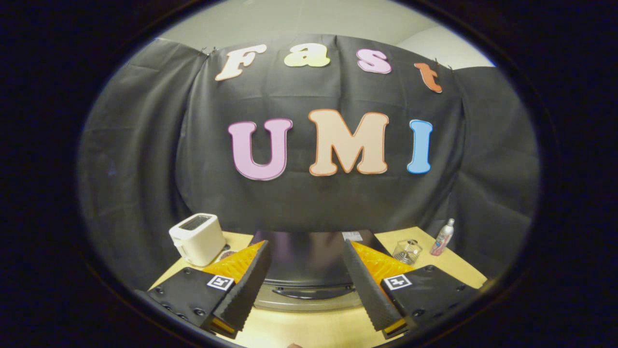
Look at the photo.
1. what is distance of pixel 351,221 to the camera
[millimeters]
713mm
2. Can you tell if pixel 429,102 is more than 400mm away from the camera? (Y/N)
Y
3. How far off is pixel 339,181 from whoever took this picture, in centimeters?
66.9cm
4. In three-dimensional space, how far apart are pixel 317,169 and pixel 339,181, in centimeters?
10.8cm
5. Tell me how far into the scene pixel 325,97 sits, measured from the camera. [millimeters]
591mm
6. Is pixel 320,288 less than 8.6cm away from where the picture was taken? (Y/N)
N
